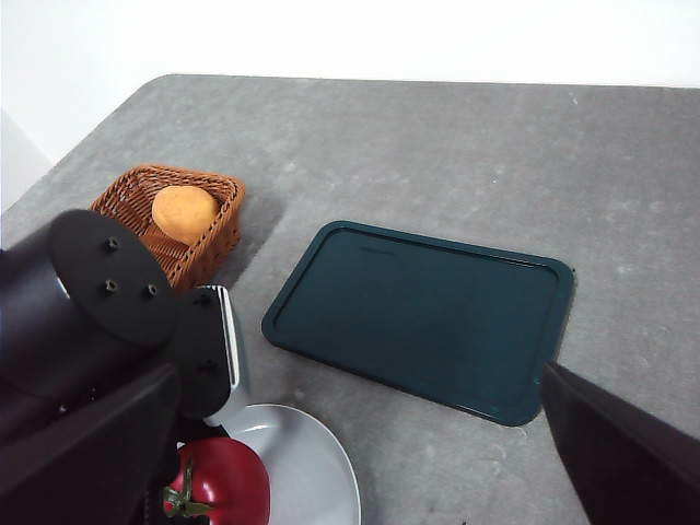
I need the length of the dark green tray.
The overall length of the dark green tray works out to 26.9 centimeters.
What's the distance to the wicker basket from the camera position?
Relative to the camera, the wicker basket sits at a depth of 51.9 centimeters.
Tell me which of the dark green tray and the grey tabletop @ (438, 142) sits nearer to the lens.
Between the grey tabletop and the dark green tray, the nearer to the camera turns out to be the dark green tray.
